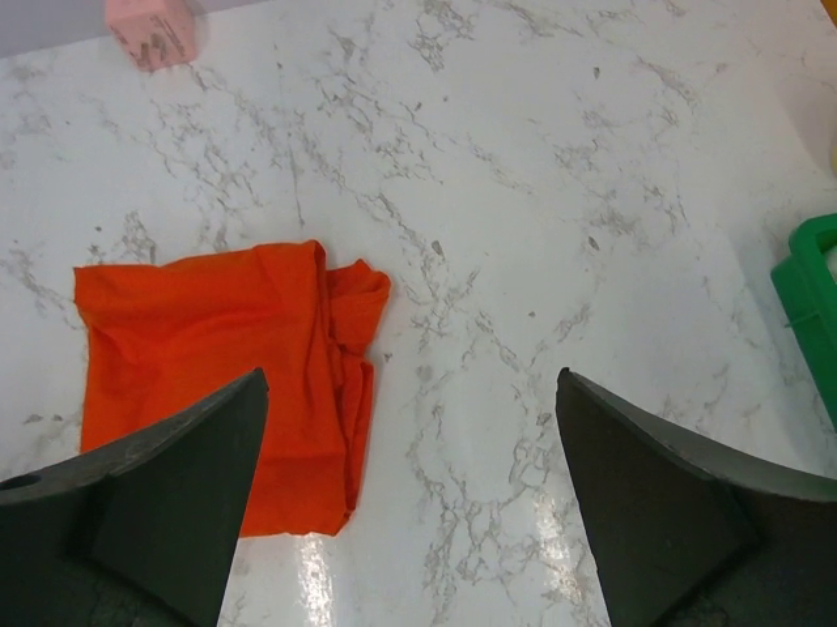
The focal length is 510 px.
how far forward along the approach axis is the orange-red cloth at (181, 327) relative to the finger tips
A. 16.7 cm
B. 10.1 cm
A. 16.7 cm
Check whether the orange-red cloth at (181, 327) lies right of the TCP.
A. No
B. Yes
A. No
